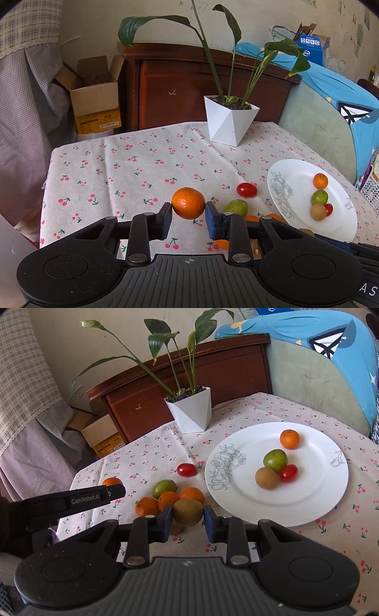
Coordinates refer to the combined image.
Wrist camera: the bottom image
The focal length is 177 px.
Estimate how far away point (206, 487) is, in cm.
24.2
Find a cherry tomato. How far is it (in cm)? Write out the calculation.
Position in the image: (186, 469)
Edges: (176, 469), (197, 469)
Size in pixels = 197 - 176 = 21 px
Physical size ≈ 3.2 cm
Distance = focal length * physical size / size in pixels = 177 * 3.2 / 21 = 27.0 cm
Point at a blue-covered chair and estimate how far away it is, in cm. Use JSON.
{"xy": [320, 367], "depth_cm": 25.2}
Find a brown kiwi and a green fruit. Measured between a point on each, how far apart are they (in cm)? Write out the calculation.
Brown kiwi: pixel (188, 512), depth ≈ 13.3 cm
Green fruit: pixel (164, 488), depth ≈ 23.5 cm
Gap in the image plane ≈ 3.2 cm
Depth gap = 23.5 - 13.3 = 10.2 cm
Total distance = sqrt(gap in the image plane^2 + depth gap^2) = sqrt(3.2^2 + 10.2^2) = 10.7 cm
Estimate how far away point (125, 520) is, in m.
0.237
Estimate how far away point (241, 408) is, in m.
0.405
